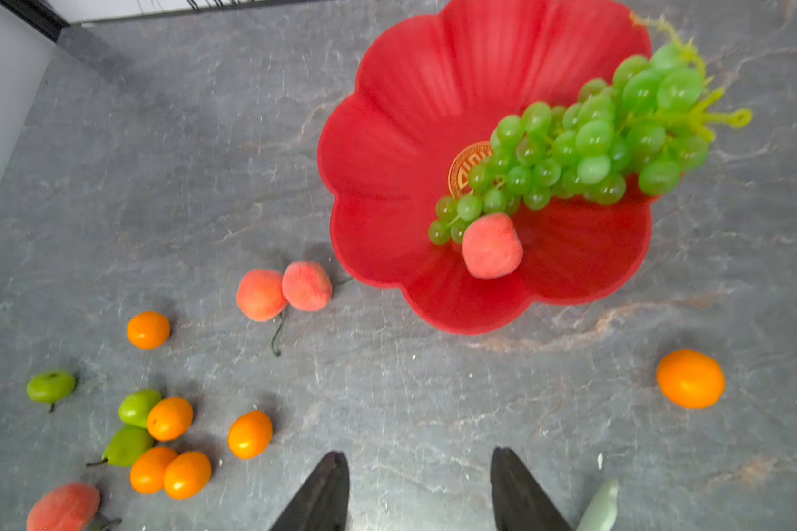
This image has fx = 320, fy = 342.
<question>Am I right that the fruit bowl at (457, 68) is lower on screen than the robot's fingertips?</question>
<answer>no</answer>
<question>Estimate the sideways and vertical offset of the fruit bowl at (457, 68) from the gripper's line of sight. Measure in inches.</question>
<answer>right 1.5, up 4.7</answer>
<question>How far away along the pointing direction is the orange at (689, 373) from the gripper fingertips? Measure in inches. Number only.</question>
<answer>3.3</answer>
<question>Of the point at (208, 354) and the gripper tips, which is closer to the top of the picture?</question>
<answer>the point at (208, 354)</answer>
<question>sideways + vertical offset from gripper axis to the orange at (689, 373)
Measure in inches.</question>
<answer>right 6.4, down 1.7</answer>
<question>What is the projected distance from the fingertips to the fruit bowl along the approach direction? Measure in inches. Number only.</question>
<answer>10.5</answer>
